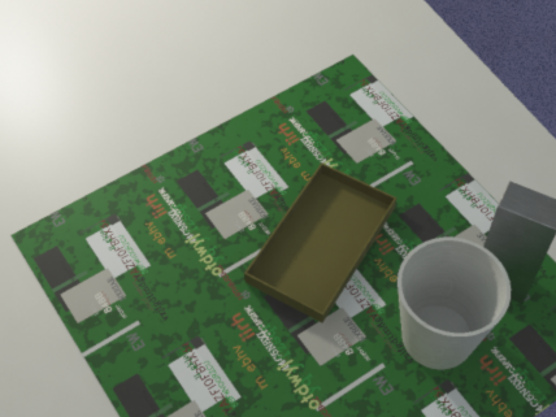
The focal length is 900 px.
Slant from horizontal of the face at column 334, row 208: 0 degrees
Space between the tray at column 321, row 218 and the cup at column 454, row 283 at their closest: 5.8 cm
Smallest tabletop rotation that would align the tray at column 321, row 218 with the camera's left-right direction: 59 degrees
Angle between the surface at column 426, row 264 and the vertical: 8 degrees
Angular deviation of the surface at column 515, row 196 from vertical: 90 degrees
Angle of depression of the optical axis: 57 degrees
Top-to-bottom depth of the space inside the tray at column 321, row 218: 1.5 cm
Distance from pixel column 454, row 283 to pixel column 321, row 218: 14.5 cm
